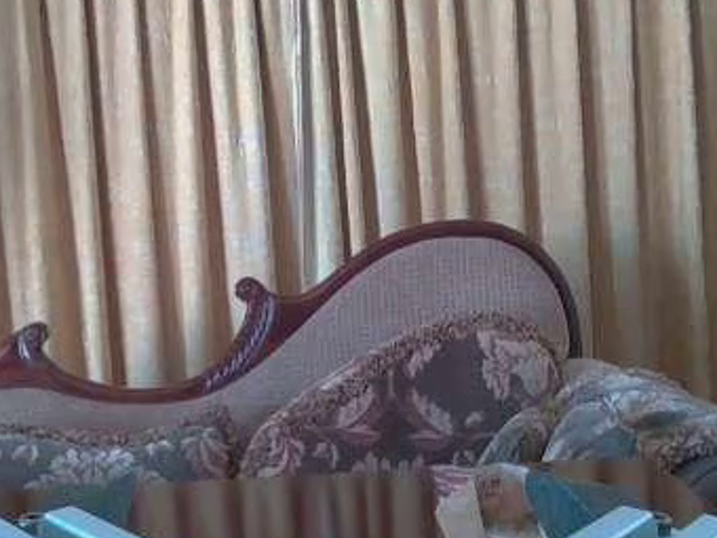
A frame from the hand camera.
Question: Tell me how much more distant the point at 146,114 is than the point at 190,391. Round it.
Answer: 0.5 m.

Question: Tell me how much more distant the point at 178,374 is than the point at 551,328. Round it.
Answer: 0.5 m.

Question: depth of the point at 680,104
Round it.
Answer: It's about 2.7 m away.

Question: What's the z-distance of the point at 49,117 from the camera? Round it.
Answer: Its depth is about 2.6 m.

